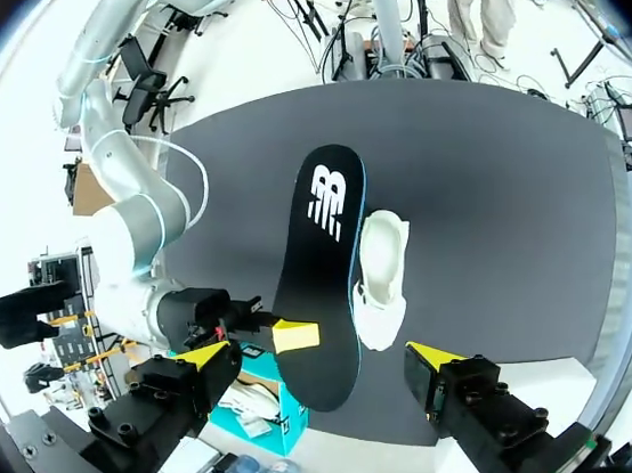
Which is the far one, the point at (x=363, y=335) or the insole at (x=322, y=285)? the point at (x=363, y=335)
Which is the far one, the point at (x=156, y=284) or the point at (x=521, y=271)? the point at (x=521, y=271)
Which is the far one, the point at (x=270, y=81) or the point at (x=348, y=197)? the point at (x=270, y=81)
